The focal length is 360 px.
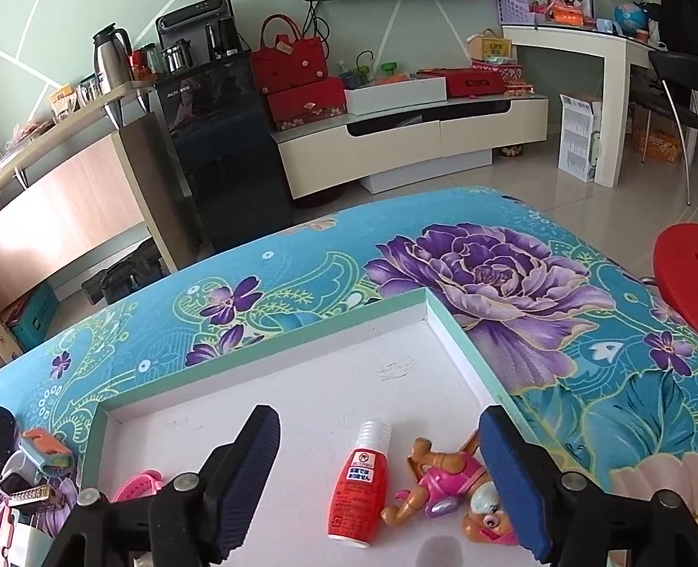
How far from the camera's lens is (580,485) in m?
0.06

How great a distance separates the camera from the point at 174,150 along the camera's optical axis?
133.4 cm

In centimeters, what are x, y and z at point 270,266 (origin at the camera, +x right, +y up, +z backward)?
(-8.3, 1.8, -36.9)

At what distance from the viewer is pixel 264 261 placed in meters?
0.38

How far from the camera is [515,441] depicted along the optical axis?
8.0 cm

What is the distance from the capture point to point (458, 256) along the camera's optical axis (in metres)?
0.32

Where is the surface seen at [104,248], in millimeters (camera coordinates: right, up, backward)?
(-1169, 198, -1414)

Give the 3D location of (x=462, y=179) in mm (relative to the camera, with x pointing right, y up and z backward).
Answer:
(500, 479, -1506)

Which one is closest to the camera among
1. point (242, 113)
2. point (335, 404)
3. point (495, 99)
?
point (335, 404)

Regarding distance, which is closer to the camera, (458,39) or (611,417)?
(611,417)

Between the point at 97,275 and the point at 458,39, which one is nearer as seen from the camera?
the point at 97,275

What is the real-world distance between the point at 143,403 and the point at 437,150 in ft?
4.70

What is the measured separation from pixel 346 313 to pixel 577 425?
0.18 meters

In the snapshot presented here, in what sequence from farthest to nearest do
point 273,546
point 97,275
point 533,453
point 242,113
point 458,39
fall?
point 458,39 > point 97,275 > point 242,113 > point 273,546 > point 533,453

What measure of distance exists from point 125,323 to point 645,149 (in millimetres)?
2515

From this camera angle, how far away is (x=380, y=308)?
26.1 cm

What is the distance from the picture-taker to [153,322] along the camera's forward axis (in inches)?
13.49

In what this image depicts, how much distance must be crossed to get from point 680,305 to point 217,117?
1.24 meters

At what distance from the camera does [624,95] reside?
3.303ft

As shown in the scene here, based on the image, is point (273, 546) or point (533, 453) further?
point (273, 546)

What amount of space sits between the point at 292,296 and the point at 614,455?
0.946 feet

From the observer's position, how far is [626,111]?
1.07 metres

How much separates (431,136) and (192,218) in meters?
1.07
